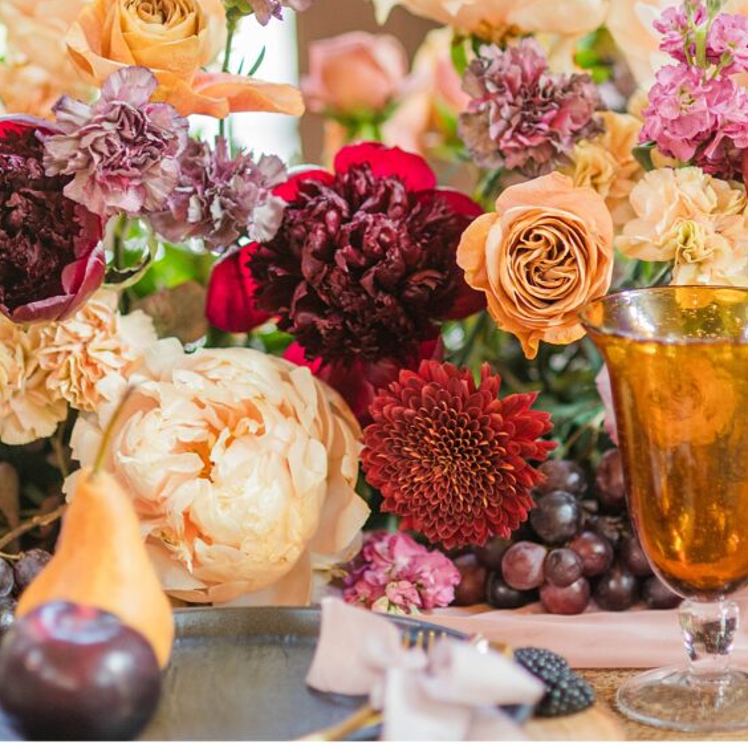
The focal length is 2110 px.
Q: dist the dark gray plate at (202, 681) to the goblet foot at (707, 699)? Tell me briefly.
A: ~200 mm
